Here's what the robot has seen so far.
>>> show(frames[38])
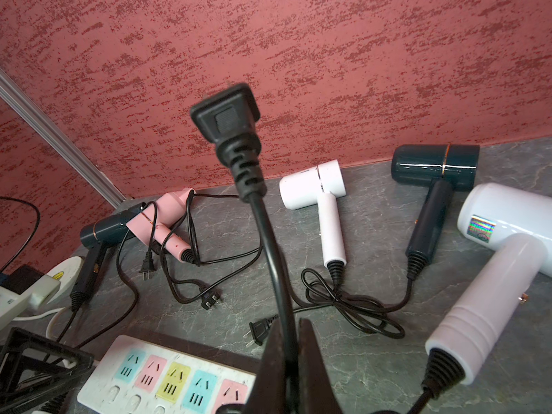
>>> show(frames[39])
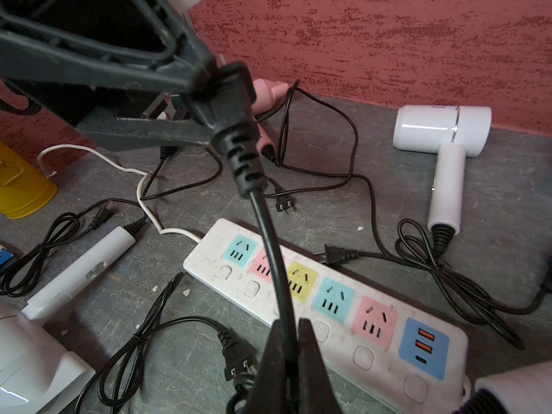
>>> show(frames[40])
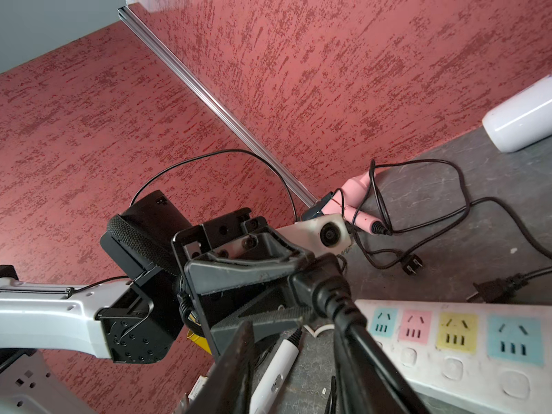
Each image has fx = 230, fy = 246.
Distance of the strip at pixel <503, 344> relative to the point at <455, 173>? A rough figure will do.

Just about 30 cm.

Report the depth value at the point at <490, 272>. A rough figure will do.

Its depth is about 24 cm.

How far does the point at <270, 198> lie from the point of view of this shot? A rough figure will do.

Somewhere near 94 cm.

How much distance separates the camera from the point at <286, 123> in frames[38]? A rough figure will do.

Its depth is about 50 cm.

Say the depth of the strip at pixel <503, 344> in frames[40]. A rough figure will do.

I'd estimate 17 cm.

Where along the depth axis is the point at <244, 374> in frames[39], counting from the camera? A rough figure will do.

23 cm.

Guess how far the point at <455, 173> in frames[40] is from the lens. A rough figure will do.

Approximately 39 cm.

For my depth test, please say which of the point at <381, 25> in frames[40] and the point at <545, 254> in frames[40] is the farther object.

Looks like the point at <381, 25> in frames[40].

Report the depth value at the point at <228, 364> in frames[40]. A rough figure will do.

It's 7 cm away.

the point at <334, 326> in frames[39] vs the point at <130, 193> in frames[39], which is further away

The point at <130, 193> in frames[39] is further away.

